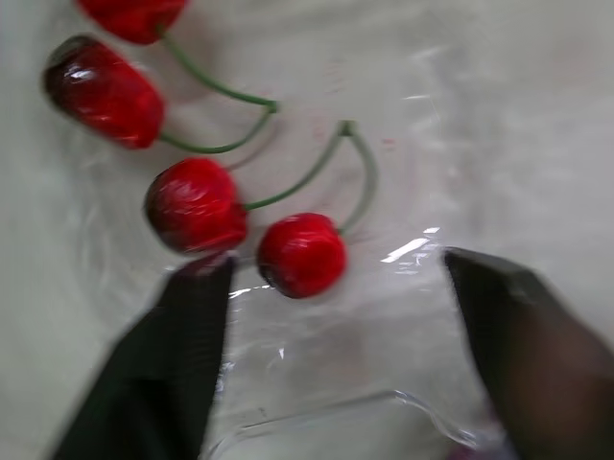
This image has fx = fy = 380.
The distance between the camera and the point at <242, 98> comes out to 129 mm.
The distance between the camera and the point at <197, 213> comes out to 122 mm.
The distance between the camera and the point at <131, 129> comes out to 114 mm.
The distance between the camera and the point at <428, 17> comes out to 129 mm.
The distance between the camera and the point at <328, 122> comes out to 134 mm.
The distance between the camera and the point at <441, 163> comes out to 141 mm.
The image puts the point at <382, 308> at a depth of 150 mm.
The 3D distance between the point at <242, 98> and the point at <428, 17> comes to 71 mm.
